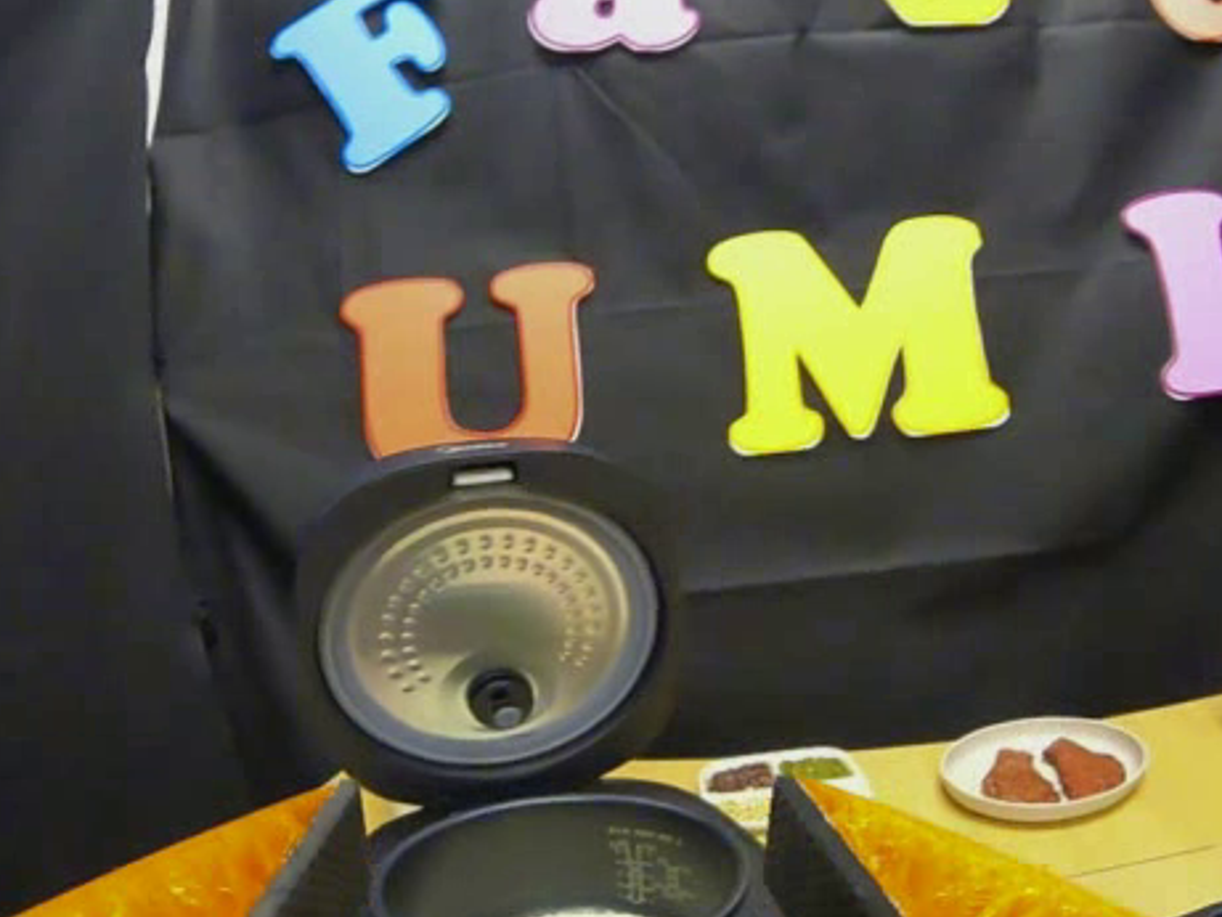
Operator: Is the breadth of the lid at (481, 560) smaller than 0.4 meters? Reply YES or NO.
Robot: YES
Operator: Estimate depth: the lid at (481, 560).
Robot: 45.5 centimeters
